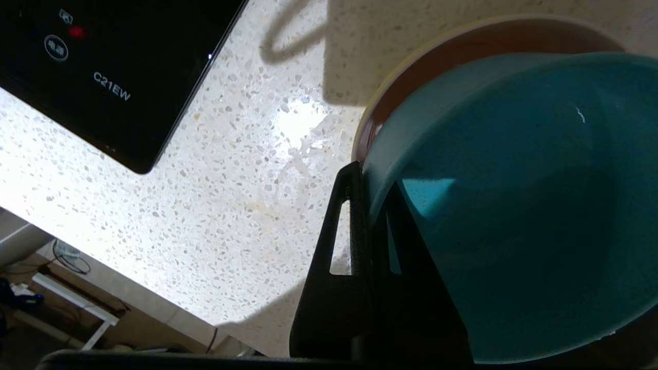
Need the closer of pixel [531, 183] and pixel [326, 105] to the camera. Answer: Pixel [531, 183].
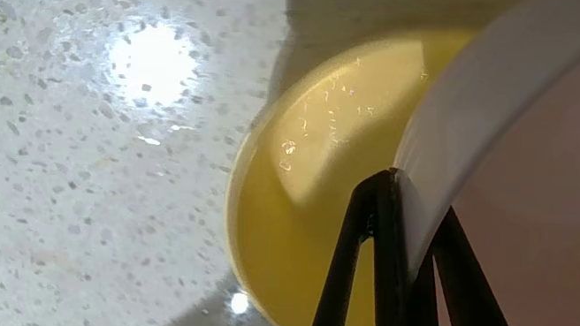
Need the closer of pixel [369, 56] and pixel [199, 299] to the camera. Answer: Pixel [369, 56].
